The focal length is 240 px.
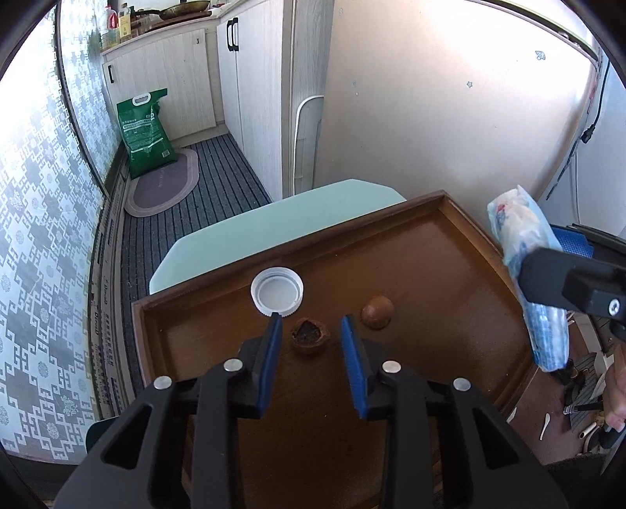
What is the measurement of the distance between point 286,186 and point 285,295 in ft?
1.649

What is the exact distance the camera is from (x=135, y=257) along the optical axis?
67.1 cm

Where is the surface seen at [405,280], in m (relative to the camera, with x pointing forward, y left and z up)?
(0.159, -0.066, -0.015)

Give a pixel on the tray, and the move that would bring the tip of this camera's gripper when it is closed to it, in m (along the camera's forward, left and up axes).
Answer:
[391, 251], offset (0.043, -0.061, 0.041)

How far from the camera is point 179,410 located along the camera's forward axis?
0.194 feet

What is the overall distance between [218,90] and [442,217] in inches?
50.60

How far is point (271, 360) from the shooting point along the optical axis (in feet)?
0.289

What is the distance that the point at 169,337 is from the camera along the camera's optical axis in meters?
0.123

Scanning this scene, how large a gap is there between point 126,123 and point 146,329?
1244 millimetres

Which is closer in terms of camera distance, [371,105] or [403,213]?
[403,213]

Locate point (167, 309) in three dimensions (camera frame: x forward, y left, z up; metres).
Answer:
(0.126, 0.088, -0.031)

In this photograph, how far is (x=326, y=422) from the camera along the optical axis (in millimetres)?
104

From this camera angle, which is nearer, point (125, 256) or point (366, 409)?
point (366, 409)

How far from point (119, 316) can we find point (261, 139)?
677 millimetres

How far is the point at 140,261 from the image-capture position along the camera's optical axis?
2.175ft

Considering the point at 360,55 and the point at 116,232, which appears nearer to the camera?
the point at 360,55

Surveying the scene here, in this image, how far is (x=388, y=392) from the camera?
0.226 feet

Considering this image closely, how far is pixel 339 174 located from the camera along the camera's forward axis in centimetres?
47.3
